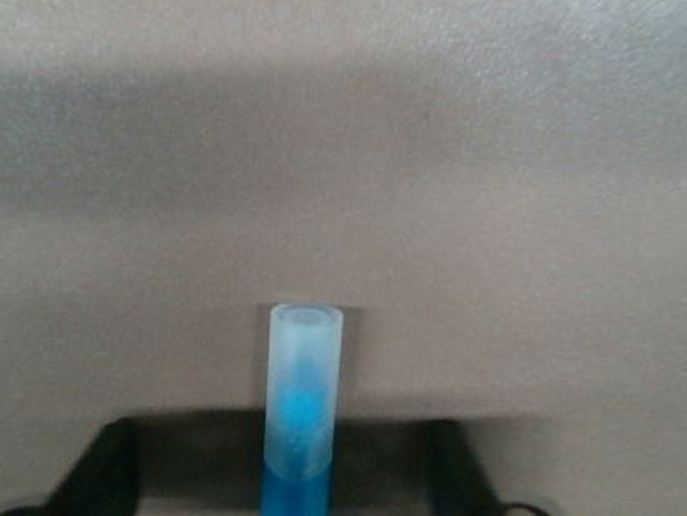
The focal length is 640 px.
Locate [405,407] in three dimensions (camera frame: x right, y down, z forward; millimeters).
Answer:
(14, 34, 150)

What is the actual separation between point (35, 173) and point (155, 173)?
0.085 feet

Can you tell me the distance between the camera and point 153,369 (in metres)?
0.15

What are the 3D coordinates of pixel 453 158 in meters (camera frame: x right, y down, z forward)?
(0.023, -0.021, 0.133)

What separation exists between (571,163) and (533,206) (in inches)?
0.46

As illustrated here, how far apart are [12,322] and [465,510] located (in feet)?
0.34

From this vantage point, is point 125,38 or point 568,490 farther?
point 568,490

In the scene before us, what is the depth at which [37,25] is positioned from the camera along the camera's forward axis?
0.12 metres

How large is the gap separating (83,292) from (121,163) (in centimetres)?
3.1

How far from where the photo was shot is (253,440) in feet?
0.50

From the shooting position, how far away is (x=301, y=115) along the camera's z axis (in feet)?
0.43

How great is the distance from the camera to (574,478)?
15.5cm

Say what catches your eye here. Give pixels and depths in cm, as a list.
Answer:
- blue marker [299,475]: 14.3 cm

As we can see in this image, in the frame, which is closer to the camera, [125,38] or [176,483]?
[125,38]

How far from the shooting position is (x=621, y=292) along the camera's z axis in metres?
0.14

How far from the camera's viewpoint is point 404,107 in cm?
13.0

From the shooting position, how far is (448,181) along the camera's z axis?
5.29 inches
